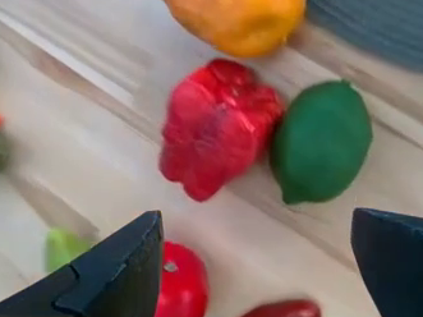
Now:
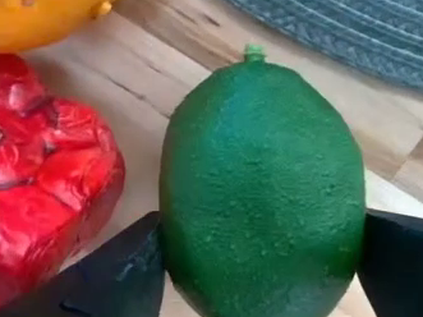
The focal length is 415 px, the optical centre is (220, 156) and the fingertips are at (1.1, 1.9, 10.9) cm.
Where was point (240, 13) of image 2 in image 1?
[344, 40]
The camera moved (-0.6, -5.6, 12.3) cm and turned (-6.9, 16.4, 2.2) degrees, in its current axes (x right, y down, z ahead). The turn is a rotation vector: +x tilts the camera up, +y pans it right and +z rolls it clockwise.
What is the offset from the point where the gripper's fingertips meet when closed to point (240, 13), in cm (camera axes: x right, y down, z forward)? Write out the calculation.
Same point in image 1: (344, 40)
Lens distortion: small, but the parallax is too slight for a reliable depth
Depth ~ 11.5 cm
Right of the camera = (x - centre x) * depth / focal length = (240 - 220) * 11.5 / 415 = 0.6 cm
Down from the camera = (y - centre y) * depth / focal length = (13 - 156) * 11.5 / 415 = -4.0 cm
Offset = (right, down, depth) - fingertips = (0.6, -4.0, 11.5) - (1.1, 1.9, 10.9) = (-0.5, -5.9, 0.6) cm
Is that point where the fingertips would close? no
